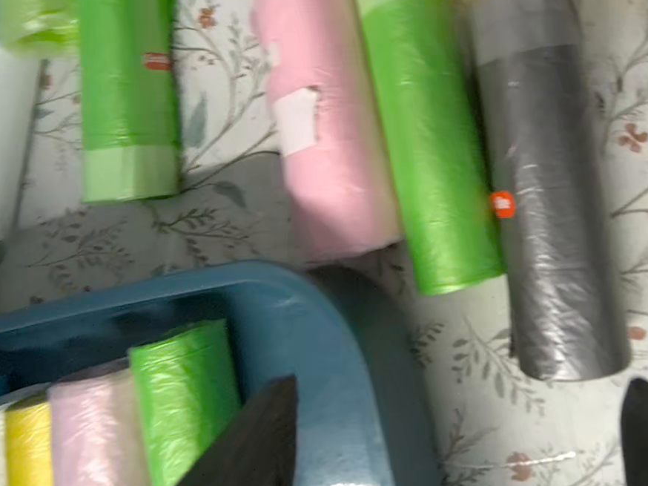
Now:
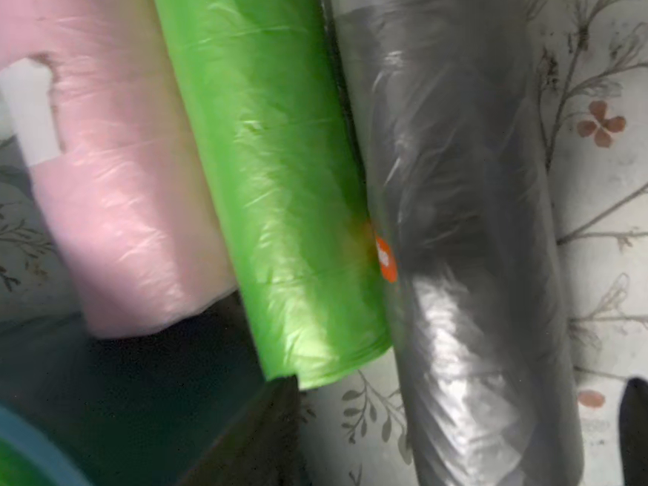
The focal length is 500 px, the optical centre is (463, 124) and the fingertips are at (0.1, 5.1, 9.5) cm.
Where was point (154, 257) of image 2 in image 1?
[359, 206]
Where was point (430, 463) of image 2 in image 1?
[530, 337]
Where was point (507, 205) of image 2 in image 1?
[581, 166]
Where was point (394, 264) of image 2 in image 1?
[511, 204]
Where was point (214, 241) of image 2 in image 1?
[391, 202]
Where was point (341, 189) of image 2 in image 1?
[475, 168]
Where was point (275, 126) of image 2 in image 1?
[441, 126]
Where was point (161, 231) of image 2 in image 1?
[364, 191]
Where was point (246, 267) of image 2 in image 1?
[415, 213]
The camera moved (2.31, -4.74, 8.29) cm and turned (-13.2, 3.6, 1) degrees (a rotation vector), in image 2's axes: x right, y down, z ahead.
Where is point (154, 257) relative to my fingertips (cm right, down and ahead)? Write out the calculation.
Match in image 1: (359, 206)
Lens distortion: small
With the camera's turn undone = (359, 206) rotated by (13.2, -3.6, -1) degrees = (327, 92)
Parallax in x = 327 - 154 = 173 px
Pixels from centre = 327 - 463 = -136 px
Depth = (focal length * move right - pixels from centre * move ahead) / parallax = (500 * 2.31 - (-136) * 8.29) / 173 = (1155 - (-1127.44)) / 173 = 2282.44 / 173 = 13.2 cm
Right of the camera ≈ -8.1 cm
Down from the camera ≈ 3.3 cm
Offset = (right, down, depth) - fingertips = (-8.1, 3.3, 13.2) - (0.1, 5.1, 9.5) = (-8.2, -1.8, 3.7) cm
Between the fingers? no
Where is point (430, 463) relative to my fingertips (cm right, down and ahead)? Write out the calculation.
Match in image 1: (530, 337)
Lens distortion: small
With the camera's turn undone = (530, 337) rotated by (13.2, -3.6, -1) degrees = (497, 209)
Parallax in y = 209 - 463 = -254 px
Pixels from centre = 209 - 124 = 85 px
Depth = (focal length * move down - pixels from centre * move ahead) / parallax = (500 * (-4.74) - 85 * 8.29) / (-254) = (-2370 - 704.65) / (-254) = -3074.65 / (-254) = 12.1 cm
Right of the camera ≈ -0.8 cm
Down from the camera ≈ 7.7 cm
Offset = (right, down, depth) - fingertips = (-0.8, 7.7, 12.1) - (0.1, 5.1, 9.5) = (-0.9, 2.6, 2.6) cm
Between the fingers? no
